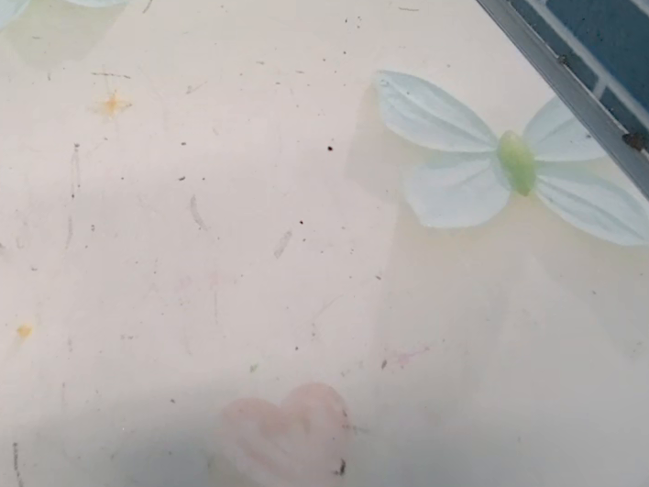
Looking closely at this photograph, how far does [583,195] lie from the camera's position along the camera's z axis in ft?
0.807

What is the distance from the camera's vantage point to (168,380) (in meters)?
0.176

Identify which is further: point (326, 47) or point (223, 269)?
point (326, 47)

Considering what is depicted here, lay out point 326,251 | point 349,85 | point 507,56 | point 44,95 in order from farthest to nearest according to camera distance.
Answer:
point 507,56
point 349,85
point 44,95
point 326,251

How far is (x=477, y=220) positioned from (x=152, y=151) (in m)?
0.121

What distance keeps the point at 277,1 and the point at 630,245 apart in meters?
0.180

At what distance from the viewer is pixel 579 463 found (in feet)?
0.594

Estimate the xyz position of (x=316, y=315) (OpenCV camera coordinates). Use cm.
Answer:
(-0.4, 2.1, 19.7)

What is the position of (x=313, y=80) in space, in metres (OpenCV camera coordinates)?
(-0.006, -0.065, 0.266)

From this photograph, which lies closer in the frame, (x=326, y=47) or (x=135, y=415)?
(x=135, y=415)

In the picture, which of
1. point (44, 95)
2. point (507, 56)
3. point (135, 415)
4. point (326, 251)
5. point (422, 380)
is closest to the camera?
point (135, 415)

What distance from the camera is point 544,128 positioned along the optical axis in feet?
0.872

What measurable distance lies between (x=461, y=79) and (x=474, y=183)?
0.195ft

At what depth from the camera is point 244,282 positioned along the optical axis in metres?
0.200

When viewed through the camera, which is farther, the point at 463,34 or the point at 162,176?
the point at 463,34

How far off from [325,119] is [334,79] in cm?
2.6

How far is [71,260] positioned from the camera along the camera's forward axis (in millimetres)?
195

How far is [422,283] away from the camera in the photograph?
210 millimetres

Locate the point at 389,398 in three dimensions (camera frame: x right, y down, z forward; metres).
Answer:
(0.017, 0.041, 0.184)

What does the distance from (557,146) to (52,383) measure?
0.205 m

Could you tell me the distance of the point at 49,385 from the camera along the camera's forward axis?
0.169 metres

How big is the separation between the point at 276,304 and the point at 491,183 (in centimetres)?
9.7

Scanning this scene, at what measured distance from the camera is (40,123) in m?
0.230
